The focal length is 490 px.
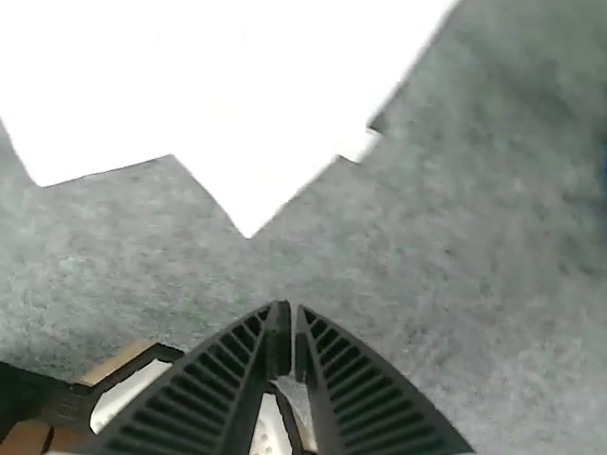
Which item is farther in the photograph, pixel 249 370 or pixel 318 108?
pixel 318 108

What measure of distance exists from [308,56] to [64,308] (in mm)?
171

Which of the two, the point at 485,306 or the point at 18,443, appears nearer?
the point at 485,306

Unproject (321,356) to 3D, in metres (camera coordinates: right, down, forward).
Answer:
(0.004, 0.029, 0.110)

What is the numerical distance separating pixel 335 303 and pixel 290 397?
0.217 feet

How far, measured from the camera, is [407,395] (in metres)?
0.095

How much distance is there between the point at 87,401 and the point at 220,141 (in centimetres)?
18.0

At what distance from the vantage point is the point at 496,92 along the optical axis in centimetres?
16.6

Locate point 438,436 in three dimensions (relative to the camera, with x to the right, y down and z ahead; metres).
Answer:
(0.024, 0.037, 0.084)

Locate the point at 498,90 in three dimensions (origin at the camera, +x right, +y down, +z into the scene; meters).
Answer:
(0.067, -0.047, 0.166)

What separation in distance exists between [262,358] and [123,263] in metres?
0.131

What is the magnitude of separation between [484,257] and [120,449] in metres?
0.161

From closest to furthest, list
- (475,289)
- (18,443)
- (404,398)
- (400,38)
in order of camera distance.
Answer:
(404,398), (400,38), (475,289), (18,443)

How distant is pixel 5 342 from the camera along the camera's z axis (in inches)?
10.24

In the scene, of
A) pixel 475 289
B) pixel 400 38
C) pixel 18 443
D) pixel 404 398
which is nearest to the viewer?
pixel 404 398

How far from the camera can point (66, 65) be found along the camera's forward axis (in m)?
0.179

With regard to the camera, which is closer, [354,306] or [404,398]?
[404,398]

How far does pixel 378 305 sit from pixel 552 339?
0.082 metres

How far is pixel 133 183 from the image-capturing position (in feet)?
0.662

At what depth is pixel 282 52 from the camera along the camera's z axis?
6.61 inches

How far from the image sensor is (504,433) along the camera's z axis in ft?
0.840

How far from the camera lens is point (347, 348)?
11.0 cm

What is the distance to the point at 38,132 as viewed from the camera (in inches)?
7.65
